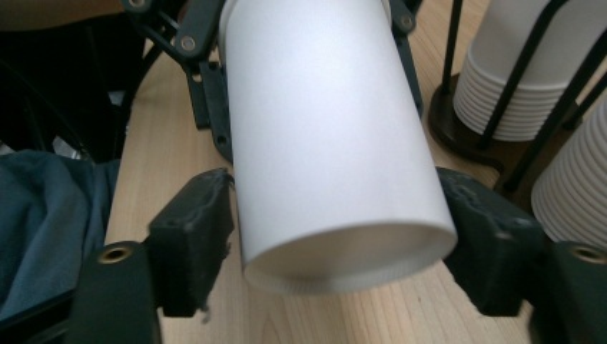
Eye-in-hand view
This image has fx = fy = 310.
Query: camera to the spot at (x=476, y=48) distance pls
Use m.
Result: I'd say 0.208 m.
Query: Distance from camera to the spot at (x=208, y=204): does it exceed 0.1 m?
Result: no
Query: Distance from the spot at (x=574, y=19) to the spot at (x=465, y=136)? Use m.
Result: Roughly 0.095 m in a straight line.
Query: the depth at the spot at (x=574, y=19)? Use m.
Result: Somewhere near 0.161 m.
